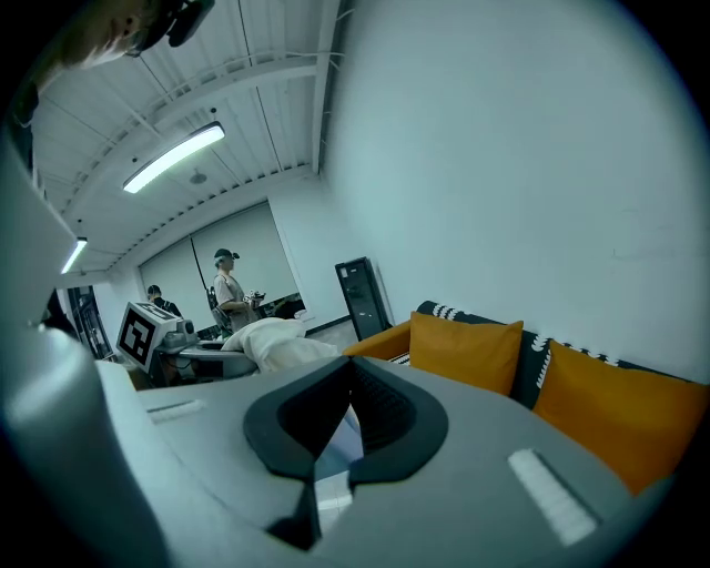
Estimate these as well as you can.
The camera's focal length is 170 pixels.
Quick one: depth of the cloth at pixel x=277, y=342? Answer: ~18.0 cm.
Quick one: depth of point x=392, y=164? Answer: ~98.6 cm.
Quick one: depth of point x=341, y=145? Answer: ~160.0 cm.
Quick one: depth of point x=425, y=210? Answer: ~87.5 cm.
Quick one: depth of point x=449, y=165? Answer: ~59.8 cm.
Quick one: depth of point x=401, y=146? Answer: ~82.6 cm.
